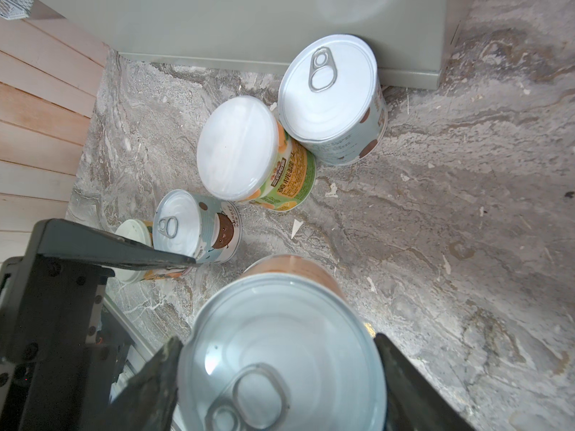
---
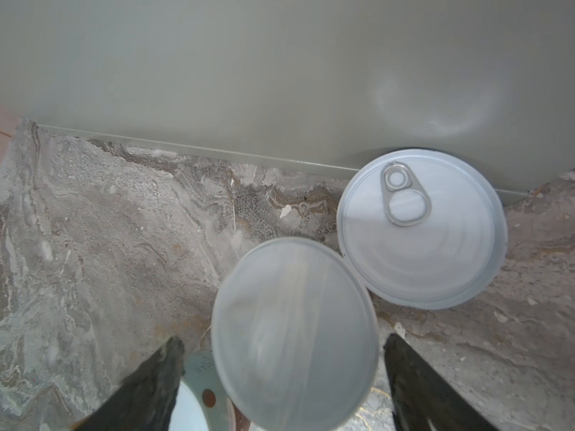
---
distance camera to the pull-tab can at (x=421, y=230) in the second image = 12.2 cm
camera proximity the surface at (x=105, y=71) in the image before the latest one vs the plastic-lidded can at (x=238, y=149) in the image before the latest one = The plastic-lidded can at (x=238, y=149) in the image before the latest one
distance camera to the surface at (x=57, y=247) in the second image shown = 28.4 cm
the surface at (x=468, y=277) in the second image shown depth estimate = 11.2 cm
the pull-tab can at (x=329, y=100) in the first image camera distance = 17.4 cm
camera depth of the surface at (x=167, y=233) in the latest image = 24.1 cm
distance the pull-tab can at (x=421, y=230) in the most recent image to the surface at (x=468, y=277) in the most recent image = 2.6 cm
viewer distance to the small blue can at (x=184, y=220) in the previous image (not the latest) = 23.3 cm
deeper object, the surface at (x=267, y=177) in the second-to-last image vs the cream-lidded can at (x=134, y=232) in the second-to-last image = The cream-lidded can at (x=134, y=232) in the second-to-last image
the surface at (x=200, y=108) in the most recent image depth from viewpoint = 15.3 cm
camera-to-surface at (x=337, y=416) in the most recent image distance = 9.4 cm
